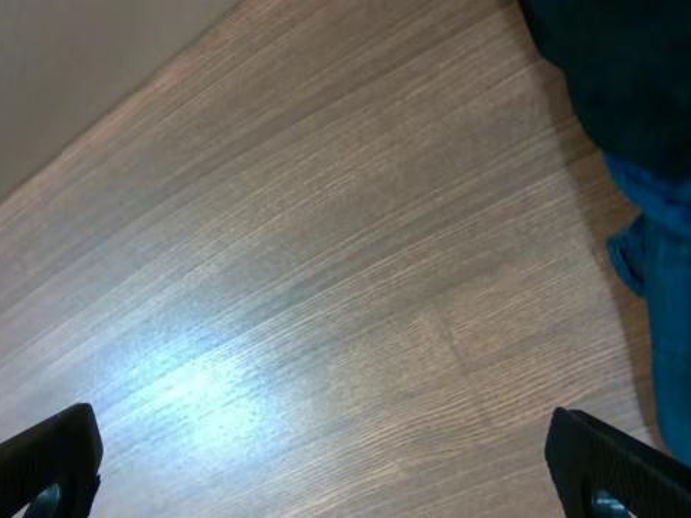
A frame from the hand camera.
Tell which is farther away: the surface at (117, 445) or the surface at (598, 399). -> The surface at (117, 445)
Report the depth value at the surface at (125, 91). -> 0.400 metres
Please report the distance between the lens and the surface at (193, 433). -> 0.387 metres
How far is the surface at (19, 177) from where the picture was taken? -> 0.426 metres
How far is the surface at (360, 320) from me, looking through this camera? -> 0.350 metres
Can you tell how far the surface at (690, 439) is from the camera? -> 0.280 metres
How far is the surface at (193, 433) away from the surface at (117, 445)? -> 0.081 metres
